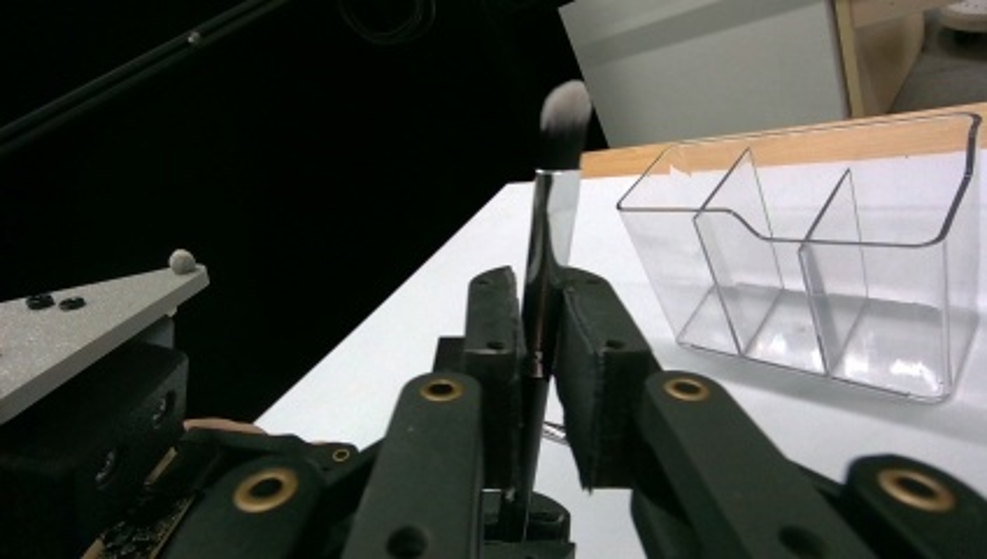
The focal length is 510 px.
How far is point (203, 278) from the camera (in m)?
0.128
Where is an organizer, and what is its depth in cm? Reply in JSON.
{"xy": [792, 285], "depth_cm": 21.5}
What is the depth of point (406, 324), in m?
0.483
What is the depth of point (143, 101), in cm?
103.6
